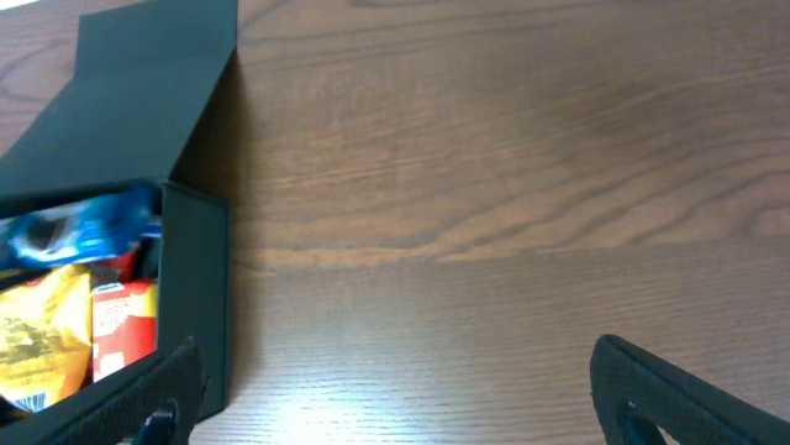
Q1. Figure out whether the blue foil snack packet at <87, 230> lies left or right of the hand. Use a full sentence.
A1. Horizontally, the blue foil snack packet at <87, 230> is offset from the gripper to the left.

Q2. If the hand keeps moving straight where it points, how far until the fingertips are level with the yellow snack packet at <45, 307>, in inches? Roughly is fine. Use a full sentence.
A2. In the gripper's forward direction, the gap from the tips to the yellow snack packet at <45, 307> measures 7 inches.

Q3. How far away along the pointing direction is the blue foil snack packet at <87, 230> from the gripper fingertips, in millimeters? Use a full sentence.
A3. In the gripper's forward direction, the gap from the tips to the blue foil snack packet at <87, 230> measures 204 millimeters.

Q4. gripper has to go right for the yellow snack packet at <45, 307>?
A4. No.

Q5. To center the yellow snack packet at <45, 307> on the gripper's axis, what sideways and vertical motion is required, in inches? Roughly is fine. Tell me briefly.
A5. It's 11 inches left and 5 inches down.

